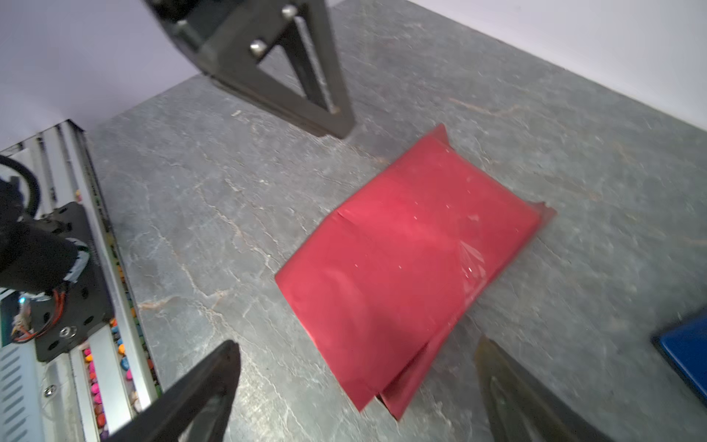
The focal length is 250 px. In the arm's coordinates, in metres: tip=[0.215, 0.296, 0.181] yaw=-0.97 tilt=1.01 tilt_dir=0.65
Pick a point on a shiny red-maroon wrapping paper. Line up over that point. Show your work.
Shiny red-maroon wrapping paper: at (396, 263)
Spot straight below the gripper: (365, 362)
Offset right in the image ≈ 0.027 m
Offset up in the image ≈ 0.066 m
Image right, in the arm's axes = (cos(yaw), sin(yaw)) = (cos(-0.97), sin(-0.97)) = (0.565, -0.825)
Image up, in the arm's axes = (-sin(yaw), cos(yaw)) = (0.825, 0.565)
Move = offset right × image right + offset up × image up = 0.027 × (0.565, -0.825) + 0.066 × (0.825, 0.565) = (0.070, 0.015) m
Target = tip + move = (0.215, 0.296) + (0.070, 0.015) = (0.285, 0.311) m
Distance to move = √(0.070² + 0.015²) = 0.072 m
Lined up before moving (within 0.02 m)? 0.072 ≥ 0.02, so no
